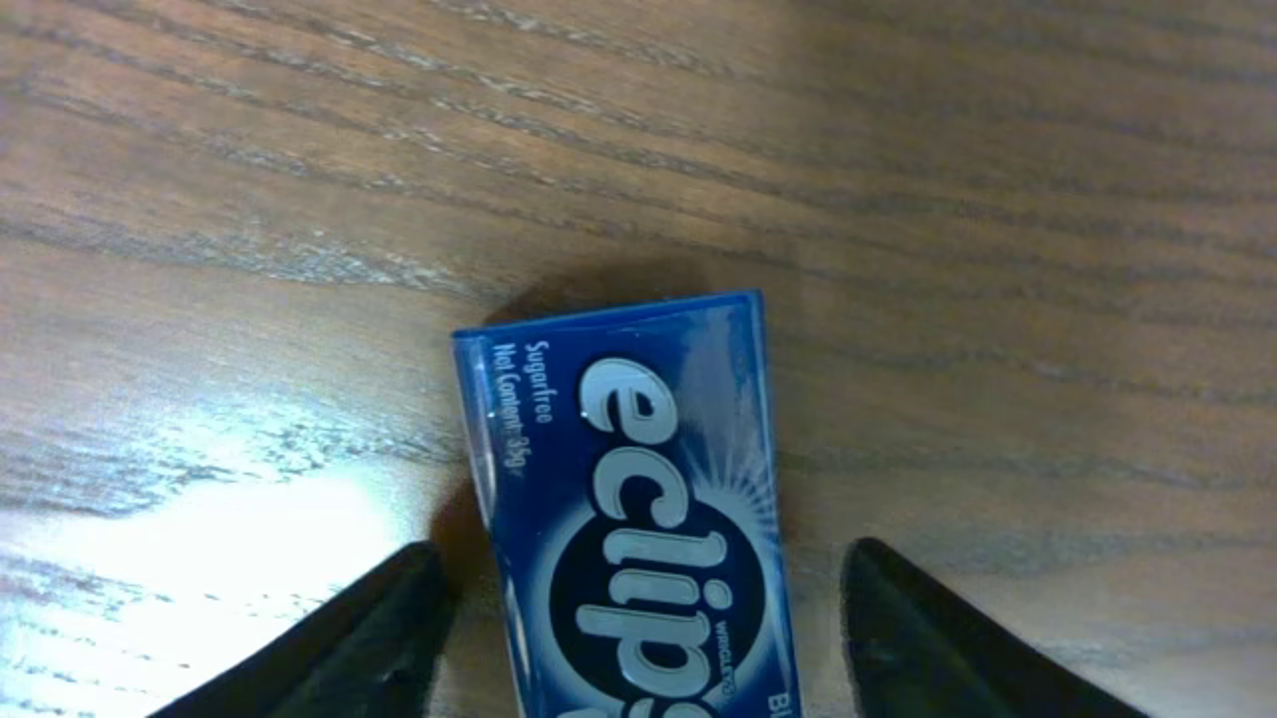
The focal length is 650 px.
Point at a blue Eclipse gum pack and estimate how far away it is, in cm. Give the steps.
Position in the image: (619, 425)
Edge pixels: (490, 531), (774, 504)
Size in the image = √((774 − 490)² + (531 − 504)²) = 285 px
Actual size ≈ 3.5 cm
Distance = focal length × actual size ÷ size in the image = 650 × 3.5 ÷ 285 = 8.0 cm
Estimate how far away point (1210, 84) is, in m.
0.105
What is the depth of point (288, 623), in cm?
9.7
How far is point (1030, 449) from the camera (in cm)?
10.7
